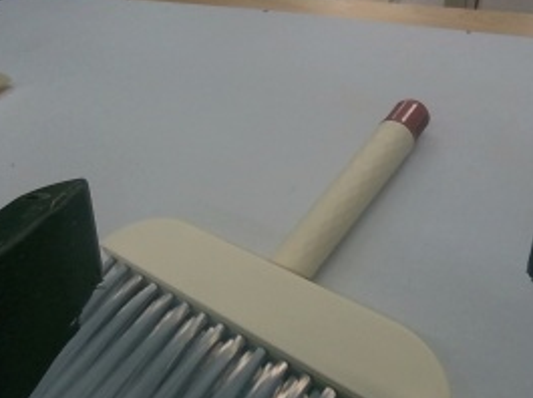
If fog creeps into the image from the bottom edge, which of the hand brush at 220,348 or the brush handle at 306,250 is swallowed first?
=> the hand brush
Which of the hand brush at 220,348 or the brush handle at 306,250 would come nearer the other if slid rightward in the camera's view?
=> the hand brush
